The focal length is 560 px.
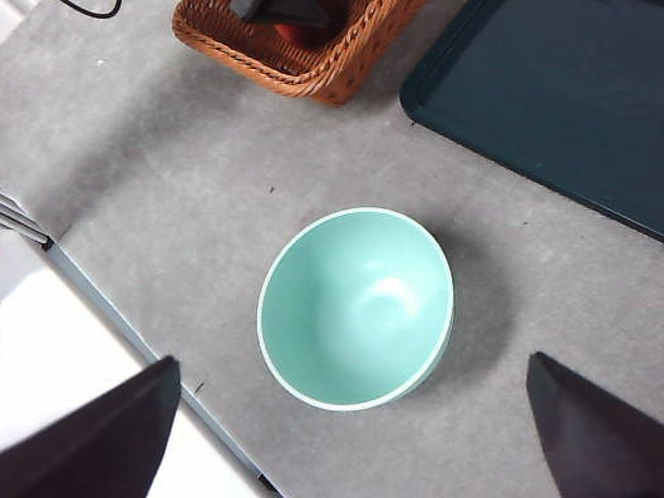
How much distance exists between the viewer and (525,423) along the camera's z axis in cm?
31.3

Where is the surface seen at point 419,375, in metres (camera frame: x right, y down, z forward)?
(0.046, 0.066, 0.294)

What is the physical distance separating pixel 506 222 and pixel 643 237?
7.9 centimetres

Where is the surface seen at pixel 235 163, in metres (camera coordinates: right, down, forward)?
(-0.081, -0.072, 0.476)

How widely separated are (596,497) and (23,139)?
25.50 inches

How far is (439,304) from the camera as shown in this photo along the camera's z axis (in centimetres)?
33.7

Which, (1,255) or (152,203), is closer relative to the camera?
(152,203)

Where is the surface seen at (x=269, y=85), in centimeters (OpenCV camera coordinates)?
(-4.5, -11.9, 41.1)

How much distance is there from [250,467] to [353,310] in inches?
4.81

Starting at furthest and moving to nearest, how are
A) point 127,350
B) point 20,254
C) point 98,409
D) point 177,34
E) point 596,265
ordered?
point 20,254
point 177,34
point 127,350
point 596,265
point 98,409

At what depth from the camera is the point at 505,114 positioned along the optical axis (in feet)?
1.276

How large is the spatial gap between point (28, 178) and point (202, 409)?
328mm

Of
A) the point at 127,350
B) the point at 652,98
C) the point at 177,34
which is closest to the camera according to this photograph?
the point at 652,98

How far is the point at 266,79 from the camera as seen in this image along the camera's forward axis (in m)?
0.410

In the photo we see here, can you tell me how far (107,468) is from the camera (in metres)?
0.095

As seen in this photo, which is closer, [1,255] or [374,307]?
[374,307]

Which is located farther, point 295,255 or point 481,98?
point 481,98

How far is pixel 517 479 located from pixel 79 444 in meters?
0.273

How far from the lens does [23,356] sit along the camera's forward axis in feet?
1.582

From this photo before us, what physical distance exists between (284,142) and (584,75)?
9.03 inches

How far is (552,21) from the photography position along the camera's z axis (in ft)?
1.324

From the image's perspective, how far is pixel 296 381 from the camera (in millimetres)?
323

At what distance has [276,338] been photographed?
1.150 feet
